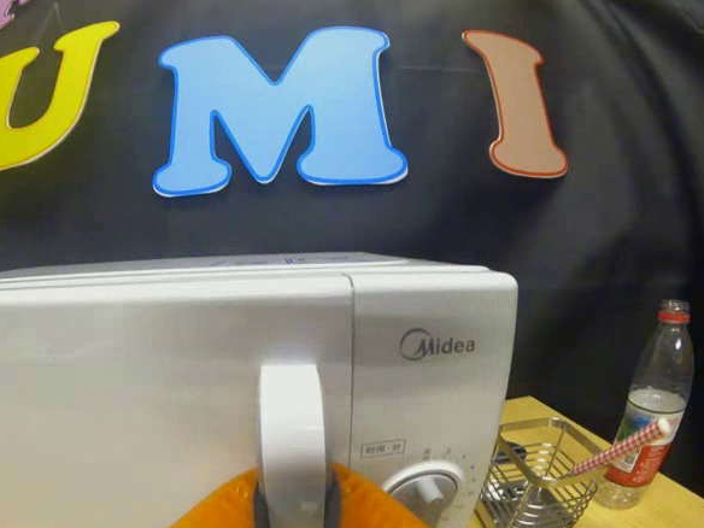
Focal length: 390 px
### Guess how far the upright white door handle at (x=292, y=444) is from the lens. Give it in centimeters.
10.1 centimeters

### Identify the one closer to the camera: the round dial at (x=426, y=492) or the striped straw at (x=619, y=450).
The round dial

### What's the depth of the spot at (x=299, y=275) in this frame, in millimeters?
129 millimeters

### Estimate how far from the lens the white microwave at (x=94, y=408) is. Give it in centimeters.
10.8 centimeters

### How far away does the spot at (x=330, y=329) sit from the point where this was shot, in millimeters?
126 millimeters

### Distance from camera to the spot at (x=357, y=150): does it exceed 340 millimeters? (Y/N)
Y

